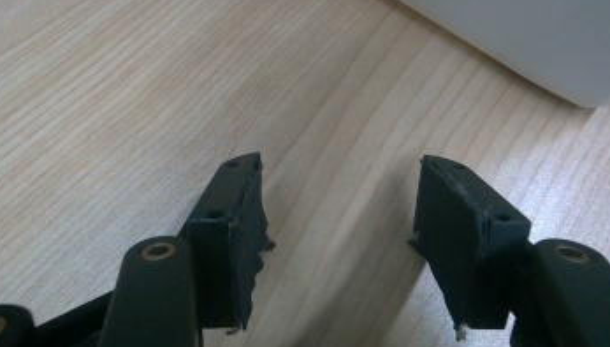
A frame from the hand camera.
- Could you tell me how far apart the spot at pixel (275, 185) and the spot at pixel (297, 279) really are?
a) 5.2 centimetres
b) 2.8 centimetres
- b) 2.8 centimetres
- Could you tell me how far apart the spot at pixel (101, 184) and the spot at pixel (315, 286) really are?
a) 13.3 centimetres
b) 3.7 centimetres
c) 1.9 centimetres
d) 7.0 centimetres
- d) 7.0 centimetres
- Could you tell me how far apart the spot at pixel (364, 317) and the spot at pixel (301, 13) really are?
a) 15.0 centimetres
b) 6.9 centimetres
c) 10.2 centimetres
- c) 10.2 centimetres
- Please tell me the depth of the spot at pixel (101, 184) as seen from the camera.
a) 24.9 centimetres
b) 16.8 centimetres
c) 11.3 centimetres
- c) 11.3 centimetres
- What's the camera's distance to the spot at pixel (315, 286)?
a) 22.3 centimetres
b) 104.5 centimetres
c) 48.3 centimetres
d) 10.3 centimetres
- d) 10.3 centimetres
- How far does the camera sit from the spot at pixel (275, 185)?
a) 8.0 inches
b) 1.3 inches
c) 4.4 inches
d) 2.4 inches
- c) 4.4 inches
